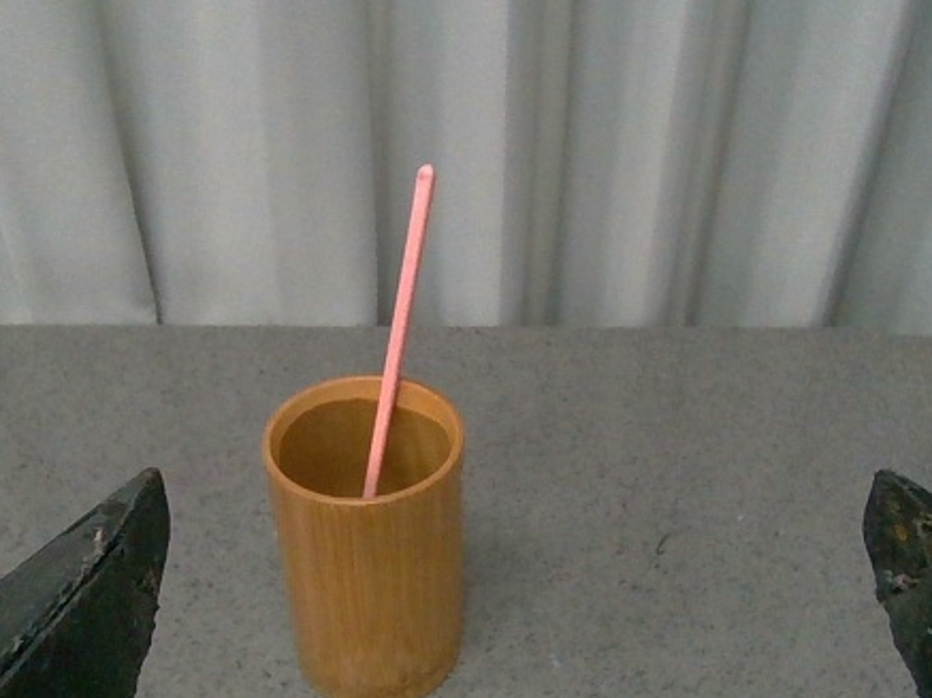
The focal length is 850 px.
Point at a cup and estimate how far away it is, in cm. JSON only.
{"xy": [372, 564], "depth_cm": 33.0}
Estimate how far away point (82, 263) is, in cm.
62.9
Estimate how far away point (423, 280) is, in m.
0.667
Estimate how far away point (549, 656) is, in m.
0.404
